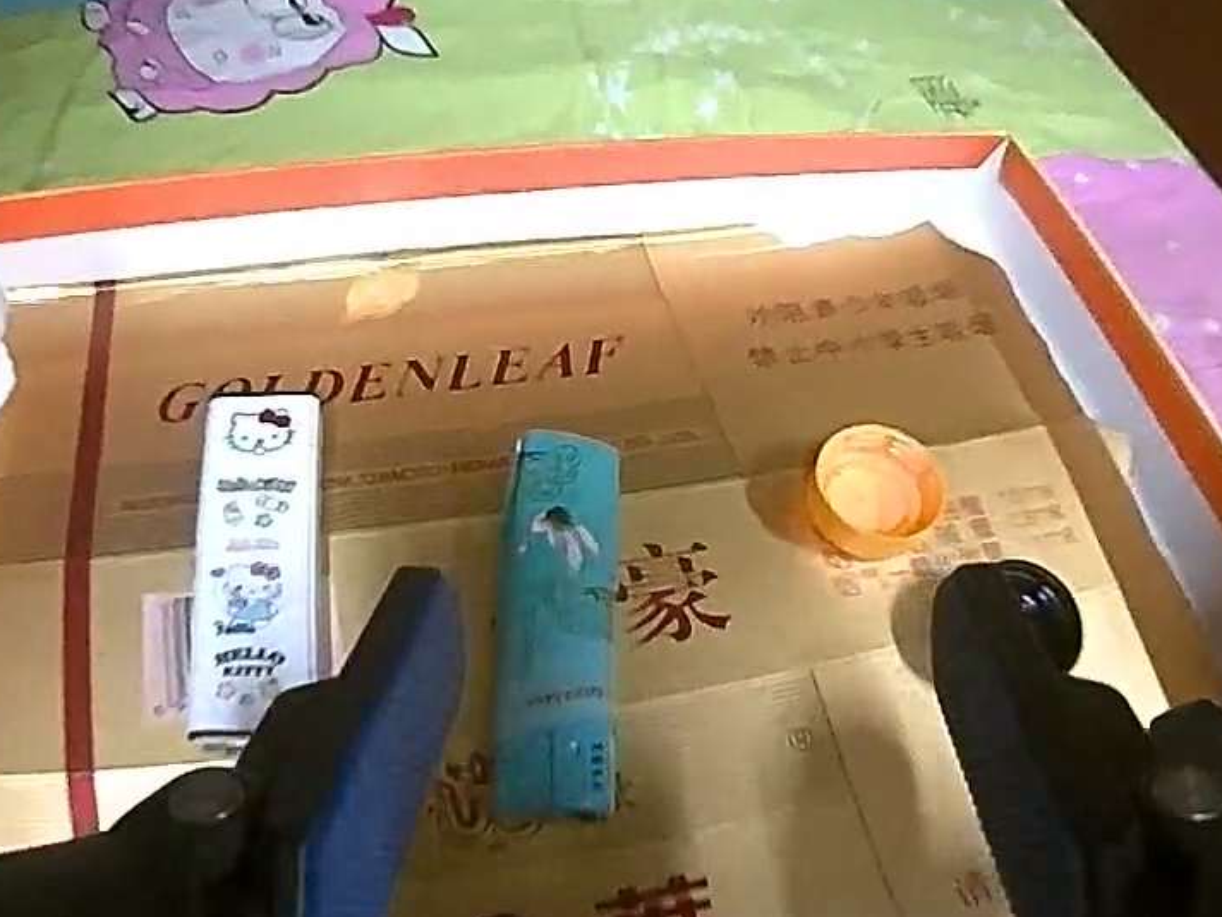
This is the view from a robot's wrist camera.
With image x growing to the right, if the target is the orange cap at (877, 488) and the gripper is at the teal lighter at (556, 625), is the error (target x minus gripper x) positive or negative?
Positive
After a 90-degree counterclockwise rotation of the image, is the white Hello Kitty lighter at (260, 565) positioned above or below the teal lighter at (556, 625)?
Below
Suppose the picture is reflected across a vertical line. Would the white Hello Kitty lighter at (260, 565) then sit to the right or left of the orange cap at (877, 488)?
Right
